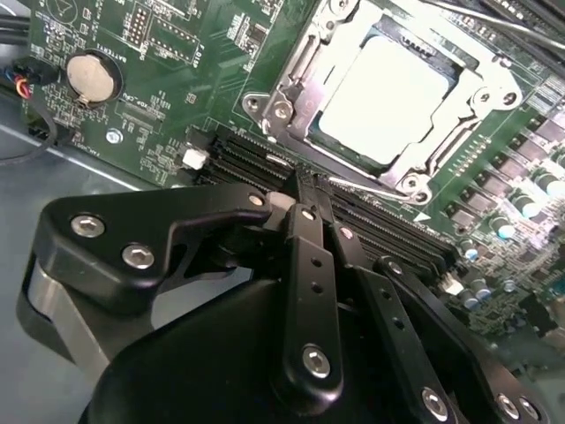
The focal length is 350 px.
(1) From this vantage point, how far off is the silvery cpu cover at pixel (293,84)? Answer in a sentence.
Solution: From the lens, the silvery cpu cover at pixel (293,84) is about 5.6 inches away.
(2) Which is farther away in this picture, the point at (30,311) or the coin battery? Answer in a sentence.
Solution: Comparing how far the point at (30,311) and the coin battery are from the camera, the farther is the coin battery.
